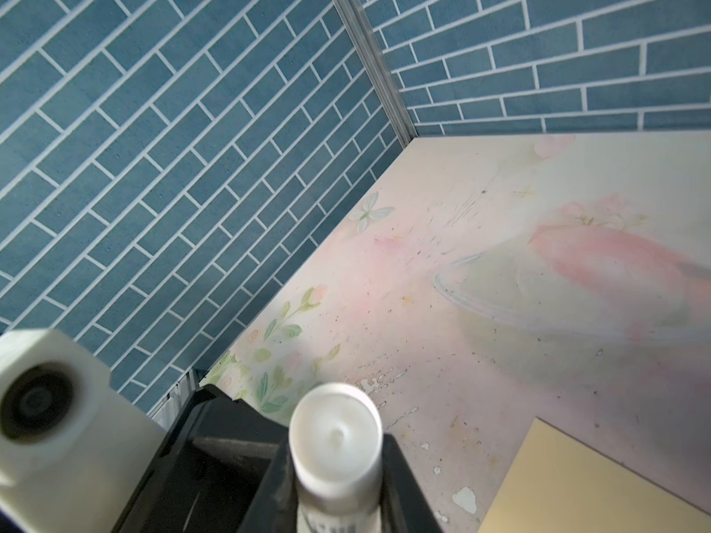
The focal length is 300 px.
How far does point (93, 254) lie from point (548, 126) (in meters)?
0.80

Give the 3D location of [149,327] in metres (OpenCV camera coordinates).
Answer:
(-0.420, 0.116, 0.575)

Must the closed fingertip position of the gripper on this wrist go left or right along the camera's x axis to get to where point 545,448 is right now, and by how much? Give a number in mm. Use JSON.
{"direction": "right", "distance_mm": 170}

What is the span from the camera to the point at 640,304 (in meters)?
0.30

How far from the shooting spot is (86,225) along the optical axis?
1.573ft

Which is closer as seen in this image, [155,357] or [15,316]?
[15,316]

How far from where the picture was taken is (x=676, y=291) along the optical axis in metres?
0.29

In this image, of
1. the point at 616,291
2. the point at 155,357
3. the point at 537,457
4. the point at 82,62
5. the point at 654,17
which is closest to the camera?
the point at 537,457

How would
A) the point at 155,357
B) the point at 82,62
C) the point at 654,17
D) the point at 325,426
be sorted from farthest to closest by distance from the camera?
the point at 155,357, the point at 82,62, the point at 654,17, the point at 325,426

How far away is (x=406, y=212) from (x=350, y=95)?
300mm

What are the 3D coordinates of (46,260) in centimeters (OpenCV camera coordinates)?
(-51.3, -1.0, 46.2)

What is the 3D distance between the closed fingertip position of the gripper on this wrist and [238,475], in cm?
7.4

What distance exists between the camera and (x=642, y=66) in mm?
395

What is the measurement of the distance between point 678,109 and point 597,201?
145mm

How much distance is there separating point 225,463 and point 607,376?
12.42 inches

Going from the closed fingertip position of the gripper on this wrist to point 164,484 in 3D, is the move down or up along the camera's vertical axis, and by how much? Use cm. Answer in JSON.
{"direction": "down", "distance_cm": 2.5}

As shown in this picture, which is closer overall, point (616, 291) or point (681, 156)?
point (616, 291)

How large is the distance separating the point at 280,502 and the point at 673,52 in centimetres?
54.6

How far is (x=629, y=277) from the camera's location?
317 mm

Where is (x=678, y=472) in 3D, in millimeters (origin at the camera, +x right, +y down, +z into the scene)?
(228, 137, 223)

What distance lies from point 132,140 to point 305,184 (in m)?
0.32

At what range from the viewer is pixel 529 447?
0.27m

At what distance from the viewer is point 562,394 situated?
284 mm

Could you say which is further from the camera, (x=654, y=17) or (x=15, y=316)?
(x=15, y=316)

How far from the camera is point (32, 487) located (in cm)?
8.1

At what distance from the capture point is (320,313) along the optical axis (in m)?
0.53

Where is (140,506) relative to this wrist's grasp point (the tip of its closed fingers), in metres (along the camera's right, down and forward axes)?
(-0.075, 0.031, 0.013)
